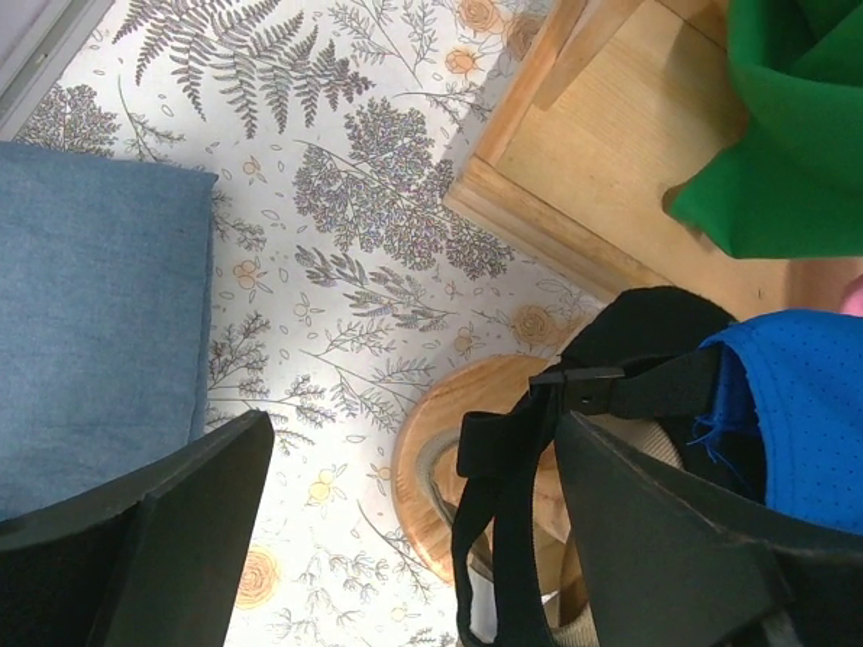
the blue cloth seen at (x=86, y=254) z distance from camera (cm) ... 30.0
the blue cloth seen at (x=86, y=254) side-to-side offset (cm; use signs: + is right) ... -17.9
